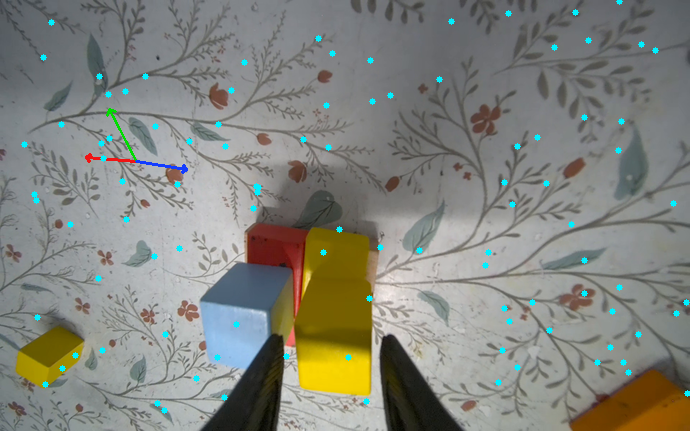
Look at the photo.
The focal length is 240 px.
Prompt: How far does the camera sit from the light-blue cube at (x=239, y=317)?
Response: about 9.4 cm

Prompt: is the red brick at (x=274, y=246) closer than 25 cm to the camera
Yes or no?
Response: yes

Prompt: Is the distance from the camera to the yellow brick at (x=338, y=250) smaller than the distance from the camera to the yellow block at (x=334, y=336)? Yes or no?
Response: no

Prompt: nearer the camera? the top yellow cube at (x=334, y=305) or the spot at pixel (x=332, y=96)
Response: the top yellow cube at (x=334, y=305)

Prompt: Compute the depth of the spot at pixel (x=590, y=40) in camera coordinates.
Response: about 10.2 cm

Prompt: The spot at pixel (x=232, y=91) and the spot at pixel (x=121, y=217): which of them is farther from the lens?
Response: the spot at pixel (x=121, y=217)

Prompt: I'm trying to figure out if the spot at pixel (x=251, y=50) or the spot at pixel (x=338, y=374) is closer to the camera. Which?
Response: the spot at pixel (x=338, y=374)

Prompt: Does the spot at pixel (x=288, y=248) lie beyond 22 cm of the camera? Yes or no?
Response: no

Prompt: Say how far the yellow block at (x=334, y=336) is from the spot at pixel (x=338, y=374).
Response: about 1.6 cm

